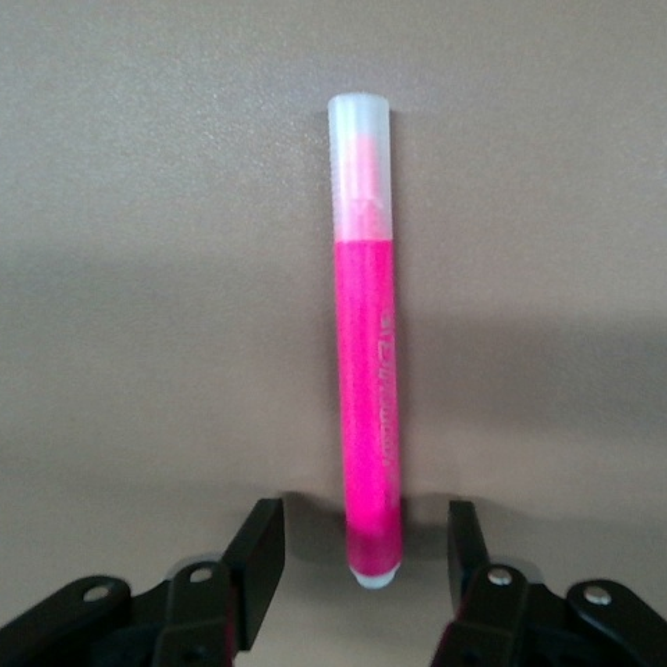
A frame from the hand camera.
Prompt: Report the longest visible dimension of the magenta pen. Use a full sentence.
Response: The longest visible dimension of the magenta pen is 13 cm.

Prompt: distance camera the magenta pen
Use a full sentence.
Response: Measured from the camera, the magenta pen is 14 cm away.

